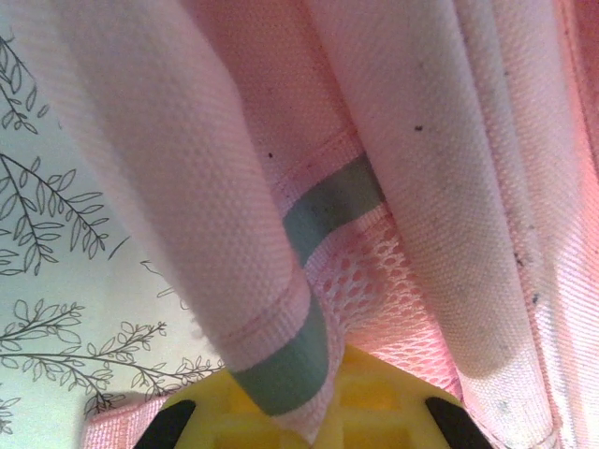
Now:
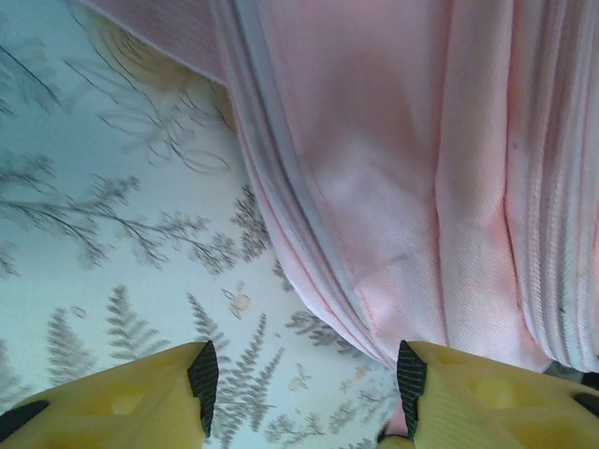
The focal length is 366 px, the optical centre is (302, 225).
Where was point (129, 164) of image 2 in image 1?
[161, 308]
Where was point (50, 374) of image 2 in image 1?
out of view
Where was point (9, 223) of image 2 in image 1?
[20, 375]
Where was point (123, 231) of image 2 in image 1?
[138, 379]
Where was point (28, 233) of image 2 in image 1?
[37, 385]
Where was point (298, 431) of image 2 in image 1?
out of view
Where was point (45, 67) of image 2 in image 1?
[100, 216]
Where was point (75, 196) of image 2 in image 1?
[97, 344]
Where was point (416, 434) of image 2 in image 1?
on the gripper
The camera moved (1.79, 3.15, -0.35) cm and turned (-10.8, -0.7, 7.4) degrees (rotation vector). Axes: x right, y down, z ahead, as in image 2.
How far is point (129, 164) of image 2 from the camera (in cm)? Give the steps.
Same point in image 1: (161, 308)
Lens distortion: small
Without the rotation = (161, 308) rotated by (10.8, 0.7, -7.4) degrees = (177, 254)
Parallax in y = 254 − 164 = 90 px
Pixels from centre = 254 − 225 = 29 px
Depth = (focal length × move down − pixels from centre × move ahead) ÷ parallax = (366 × 3.15 − 29 × (-0.35)) ÷ 90 = (1152.9 − (-10.15)) ÷ 90 = 1163.05 ÷ 90 = 12.9 cm
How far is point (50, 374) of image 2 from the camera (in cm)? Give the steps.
Same point in image 1: out of view, so can't triangulate
Estimated depth ≈ 12.6 cm
